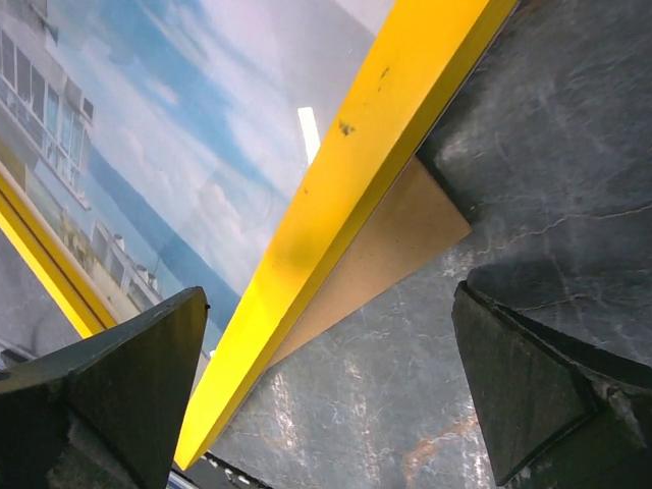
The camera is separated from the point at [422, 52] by 10.5 cm.
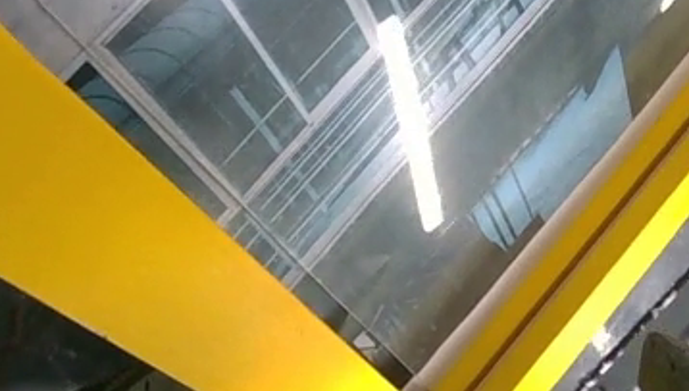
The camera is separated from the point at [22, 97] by 9.3 cm.
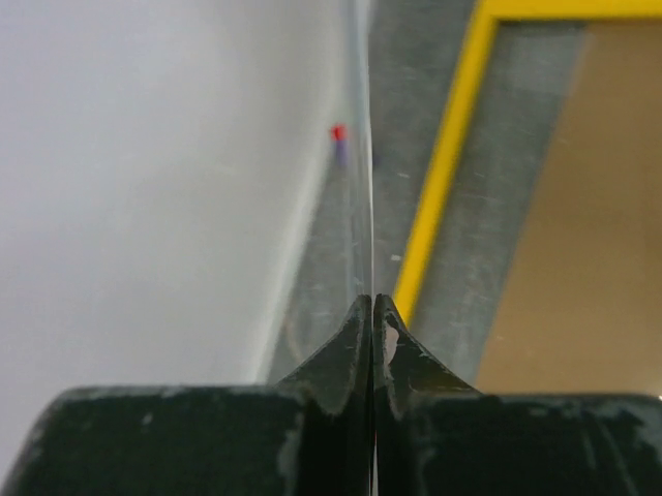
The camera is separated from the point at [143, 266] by 51.0 cm.
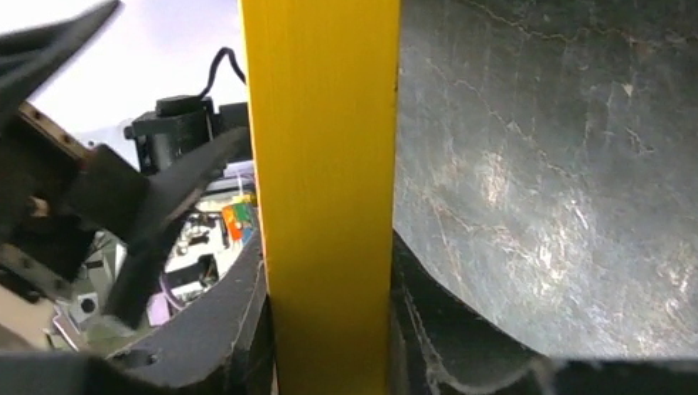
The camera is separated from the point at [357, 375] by 11.7 cm.
